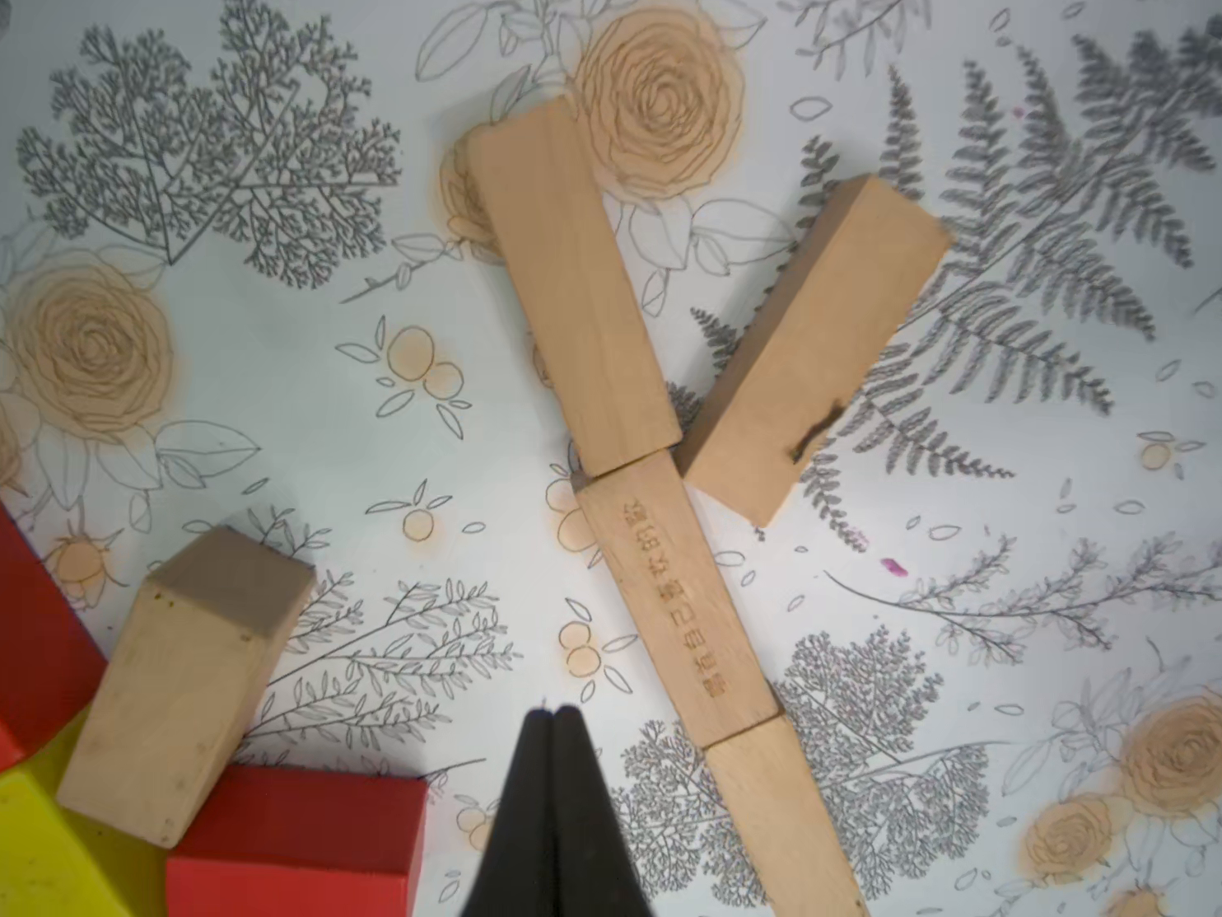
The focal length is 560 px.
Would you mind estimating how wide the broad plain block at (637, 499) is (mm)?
The broad plain block at (637, 499) measures 23 mm across.
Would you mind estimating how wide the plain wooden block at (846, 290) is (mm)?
The plain wooden block at (846, 290) measures 28 mm across.
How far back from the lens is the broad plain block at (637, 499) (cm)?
The camera sees the broad plain block at (637, 499) at a depth of 13.2 cm.
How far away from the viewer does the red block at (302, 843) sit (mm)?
The depth of the red block at (302, 843) is 138 mm.
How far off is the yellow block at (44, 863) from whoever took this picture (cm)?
Looking through the camera, the yellow block at (44, 863) is about 12.9 cm away.
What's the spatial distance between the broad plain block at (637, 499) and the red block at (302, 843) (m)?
Measured in 3D, the distance from the broad plain block at (637, 499) to the red block at (302, 843) is 0.116 m.
